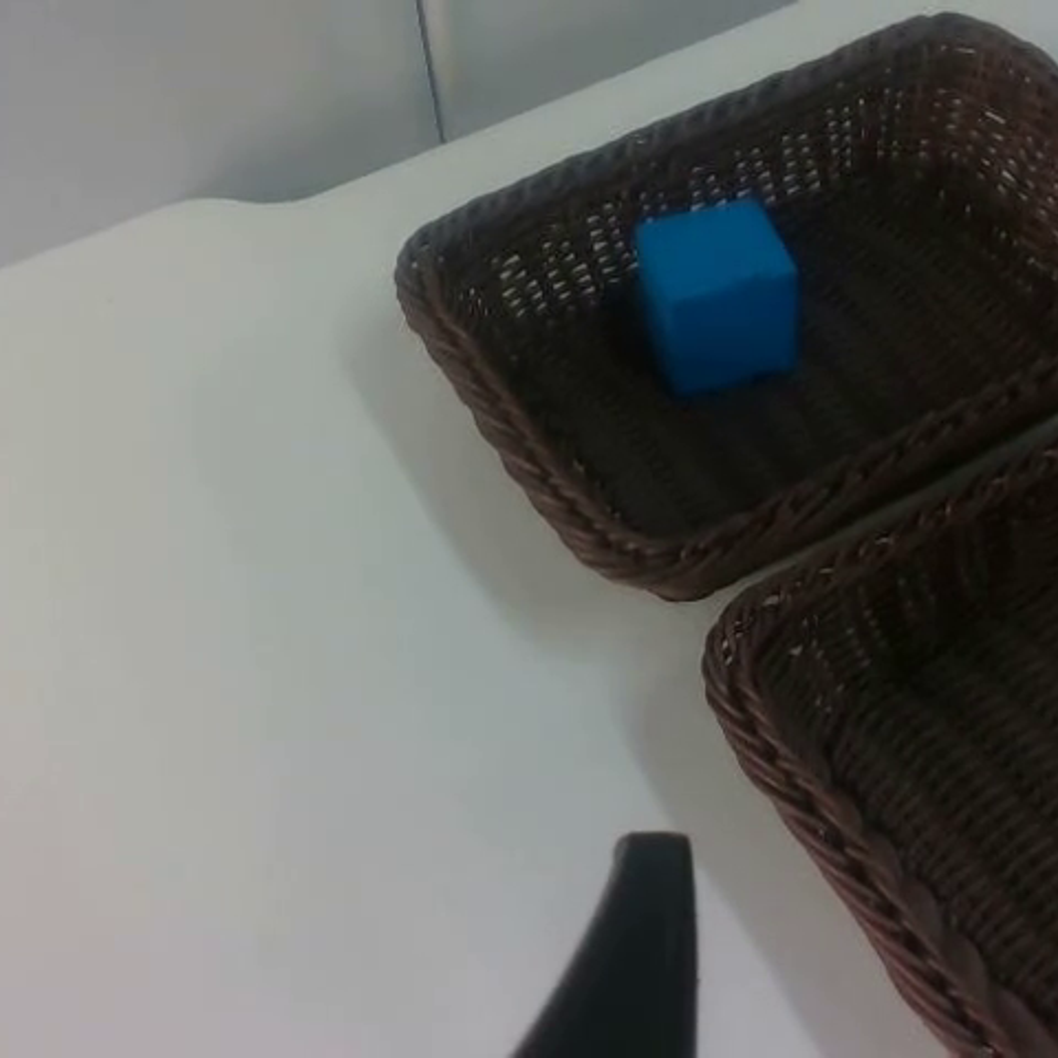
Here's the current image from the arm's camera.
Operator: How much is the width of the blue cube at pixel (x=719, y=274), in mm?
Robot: Approximately 57 mm
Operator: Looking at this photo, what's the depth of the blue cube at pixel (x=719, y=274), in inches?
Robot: Approximately 19.9 in
